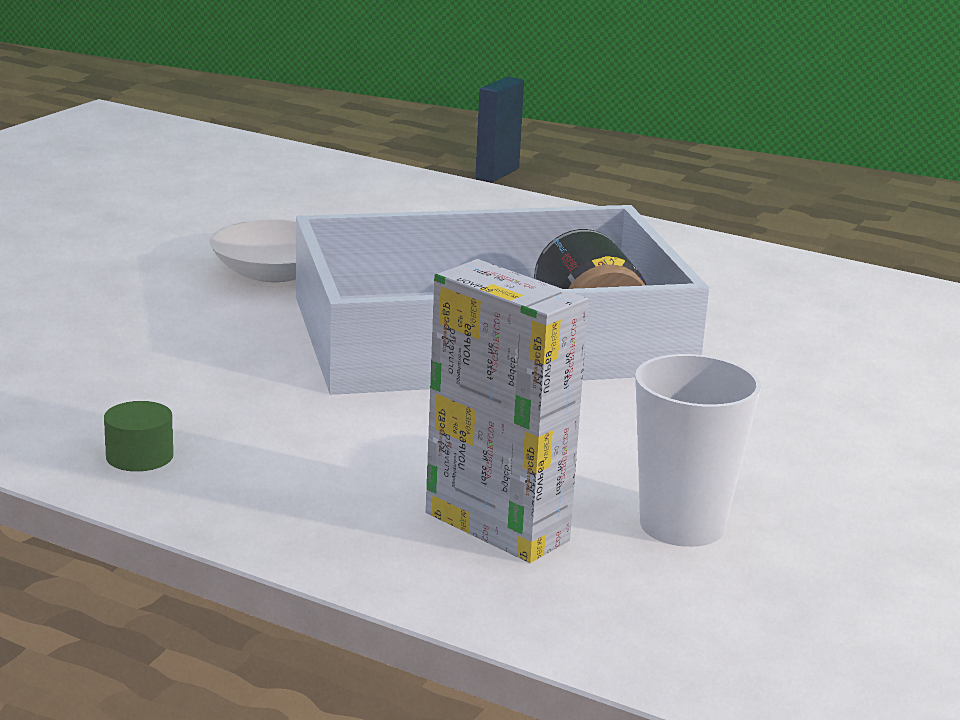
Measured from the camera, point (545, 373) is 101.8 centimetres away.
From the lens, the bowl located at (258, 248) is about 154.4 centimetres away.
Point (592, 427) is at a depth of 125.5 centimetres.
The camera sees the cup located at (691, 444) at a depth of 106.0 centimetres.
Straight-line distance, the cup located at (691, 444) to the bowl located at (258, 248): 61.0 centimetres.
